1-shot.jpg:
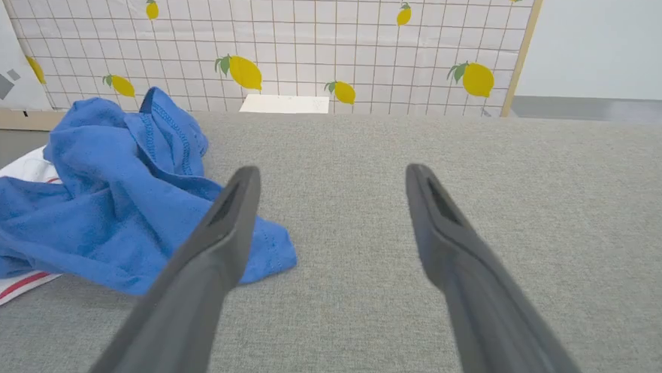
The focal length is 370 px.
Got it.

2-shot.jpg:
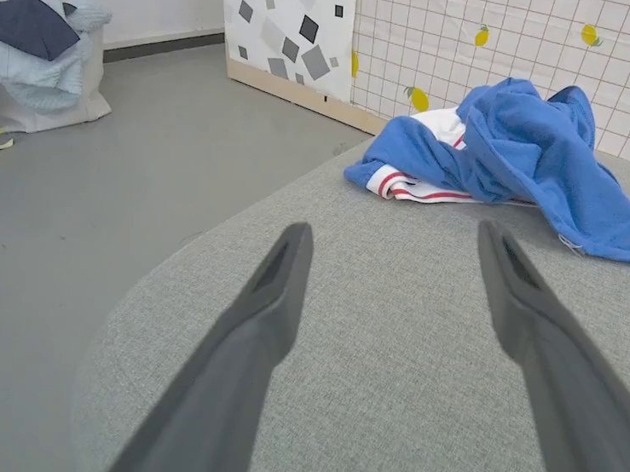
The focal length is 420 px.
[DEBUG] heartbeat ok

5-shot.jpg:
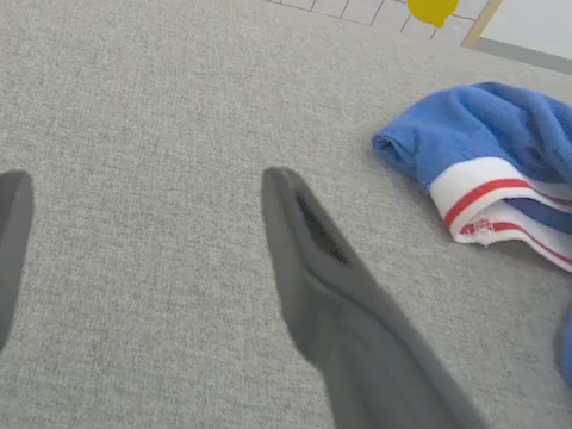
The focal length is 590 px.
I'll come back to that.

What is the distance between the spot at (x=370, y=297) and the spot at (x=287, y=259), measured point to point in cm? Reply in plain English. Approximately 1.5 cm.
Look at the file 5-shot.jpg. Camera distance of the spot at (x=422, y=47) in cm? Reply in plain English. I'd say 42.1 cm.
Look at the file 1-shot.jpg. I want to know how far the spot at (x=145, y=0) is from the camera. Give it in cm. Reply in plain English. I'd say 79.3 cm.
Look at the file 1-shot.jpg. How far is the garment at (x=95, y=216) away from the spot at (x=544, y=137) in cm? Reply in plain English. The distance is about 42.9 cm.
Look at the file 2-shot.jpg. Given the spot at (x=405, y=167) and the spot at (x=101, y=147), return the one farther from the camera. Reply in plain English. It would be the spot at (x=101, y=147).
